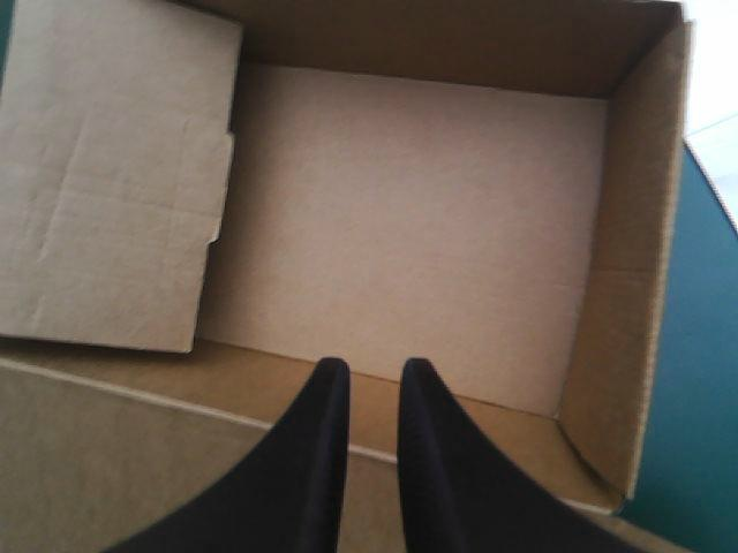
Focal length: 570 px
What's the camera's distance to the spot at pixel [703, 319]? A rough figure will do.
about 26 centimetres
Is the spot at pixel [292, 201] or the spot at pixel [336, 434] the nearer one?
the spot at pixel [336, 434]
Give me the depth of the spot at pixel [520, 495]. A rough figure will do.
about 7 centimetres
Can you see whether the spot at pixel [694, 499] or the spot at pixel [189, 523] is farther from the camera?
the spot at pixel [694, 499]
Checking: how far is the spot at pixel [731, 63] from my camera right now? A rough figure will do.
about 27 centimetres
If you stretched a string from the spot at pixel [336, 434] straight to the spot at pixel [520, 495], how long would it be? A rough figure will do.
about 3 centimetres
